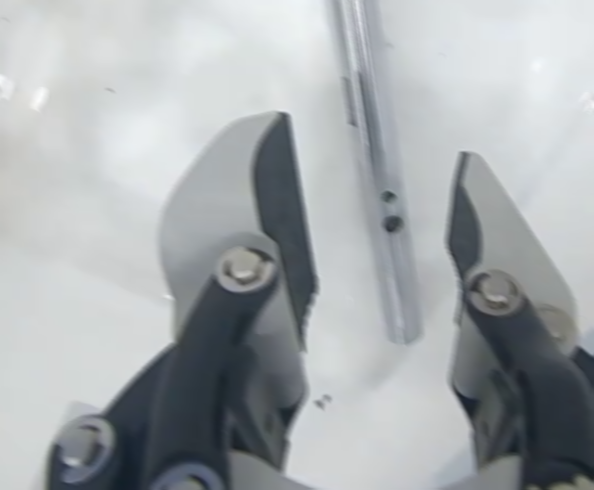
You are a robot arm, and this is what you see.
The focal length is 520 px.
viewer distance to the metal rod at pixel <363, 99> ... 0.169 m
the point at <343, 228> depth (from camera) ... 0.192 m
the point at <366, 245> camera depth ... 0.195 m
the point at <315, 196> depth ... 0.186 m
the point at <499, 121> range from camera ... 0.178 m
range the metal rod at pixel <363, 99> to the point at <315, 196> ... 0.039 m
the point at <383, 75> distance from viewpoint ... 0.167 m
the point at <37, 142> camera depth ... 0.171 m
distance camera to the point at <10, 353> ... 0.214 m
